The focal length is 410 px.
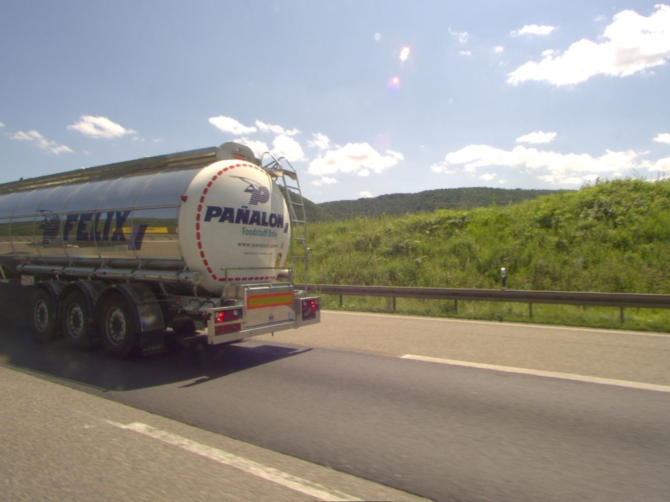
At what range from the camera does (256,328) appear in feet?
18.8

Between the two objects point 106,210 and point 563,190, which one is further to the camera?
point 563,190

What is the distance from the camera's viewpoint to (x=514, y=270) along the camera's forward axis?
1424 centimetres

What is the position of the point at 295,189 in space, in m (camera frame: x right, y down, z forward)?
(-0.65, -0.98, 6.88)

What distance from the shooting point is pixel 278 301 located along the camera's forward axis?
19.5 feet

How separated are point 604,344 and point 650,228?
8207 mm

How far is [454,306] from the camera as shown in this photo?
11.9 meters

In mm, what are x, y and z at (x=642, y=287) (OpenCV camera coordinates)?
(8768, 992, 11305)

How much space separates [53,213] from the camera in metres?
8.28

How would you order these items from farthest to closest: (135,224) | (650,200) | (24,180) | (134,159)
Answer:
(650,200), (24,180), (134,159), (135,224)

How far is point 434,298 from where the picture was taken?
11889 mm

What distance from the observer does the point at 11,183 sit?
11157 mm

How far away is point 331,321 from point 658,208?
1319cm

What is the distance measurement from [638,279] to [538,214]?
506 cm

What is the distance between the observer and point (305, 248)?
715 centimetres

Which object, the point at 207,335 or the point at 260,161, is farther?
the point at 207,335

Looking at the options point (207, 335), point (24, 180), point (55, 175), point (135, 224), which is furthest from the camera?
point (24, 180)

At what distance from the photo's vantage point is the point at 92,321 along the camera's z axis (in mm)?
7271

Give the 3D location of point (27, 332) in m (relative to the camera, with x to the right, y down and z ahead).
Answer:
(-6.85, 1.76, 9.49)

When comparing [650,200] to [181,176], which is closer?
[181,176]

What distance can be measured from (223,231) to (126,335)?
242 centimetres

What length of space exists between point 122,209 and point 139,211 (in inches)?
19.9

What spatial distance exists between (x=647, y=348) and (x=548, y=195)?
13.8 m
